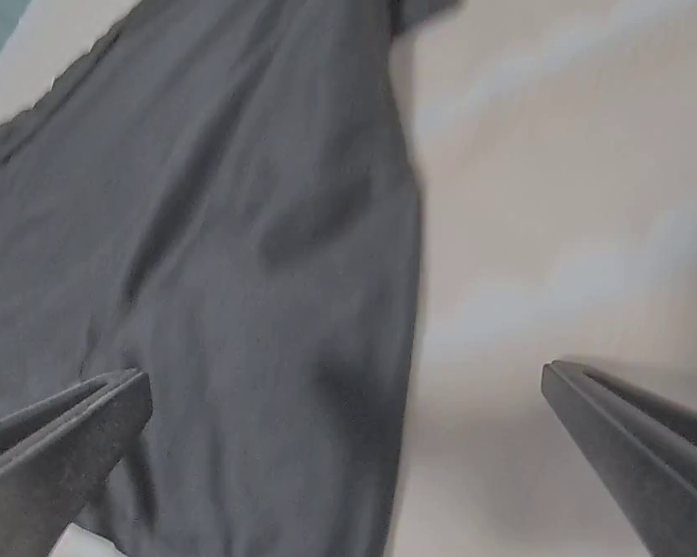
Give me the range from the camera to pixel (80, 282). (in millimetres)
The depth is 229 millimetres.
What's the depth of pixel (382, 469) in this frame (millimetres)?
118 millimetres or so.
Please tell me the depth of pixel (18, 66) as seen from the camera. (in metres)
I'd say 0.629 metres.
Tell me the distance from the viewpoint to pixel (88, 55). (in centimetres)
The depth is 34.9 centimetres.
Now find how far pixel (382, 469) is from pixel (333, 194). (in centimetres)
Close to 8.8 centimetres.
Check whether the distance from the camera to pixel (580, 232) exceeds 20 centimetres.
no
